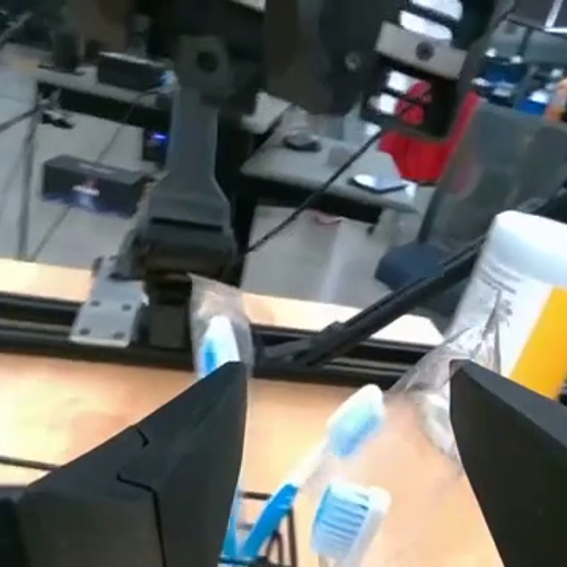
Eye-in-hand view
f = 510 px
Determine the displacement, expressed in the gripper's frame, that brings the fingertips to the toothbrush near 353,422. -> right 1.2 cm, down 6.6 cm, forward 7.9 cm
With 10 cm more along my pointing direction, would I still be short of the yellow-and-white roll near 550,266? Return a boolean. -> true
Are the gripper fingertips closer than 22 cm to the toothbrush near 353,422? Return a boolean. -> true
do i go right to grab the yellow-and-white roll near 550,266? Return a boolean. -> true
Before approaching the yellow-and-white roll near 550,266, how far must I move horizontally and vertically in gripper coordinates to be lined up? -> right 18.0 cm, down 6.0 cm
